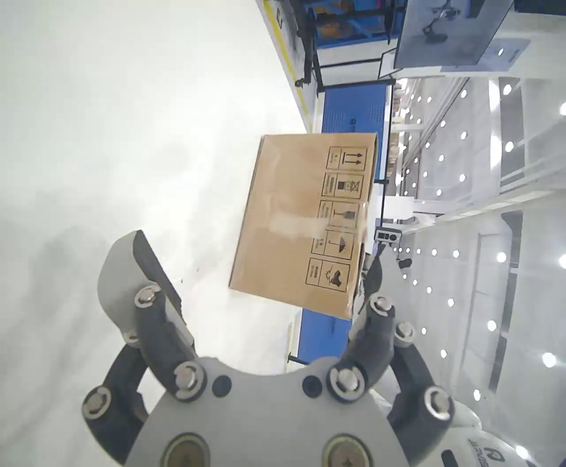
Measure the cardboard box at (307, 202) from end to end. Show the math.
Actual span ≈ 22.5 cm
Endpoints: (289, 303), (320, 134)
Span in the image = √((320 − 289)² + (303 − 134)²) = 172 px
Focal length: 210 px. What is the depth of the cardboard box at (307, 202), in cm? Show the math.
Distance from the camera = focal length × actual span / span in the image = 210 × 22.5 / 172 = 27.5 cm
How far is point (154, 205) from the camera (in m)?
0.16
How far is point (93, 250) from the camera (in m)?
0.12
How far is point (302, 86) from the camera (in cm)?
232.1
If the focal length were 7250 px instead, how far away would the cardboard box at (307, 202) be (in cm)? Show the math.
Distance from the camera = focal length × actual span / span in the image = 7250 × 22.5 / 172 = 948.4 cm
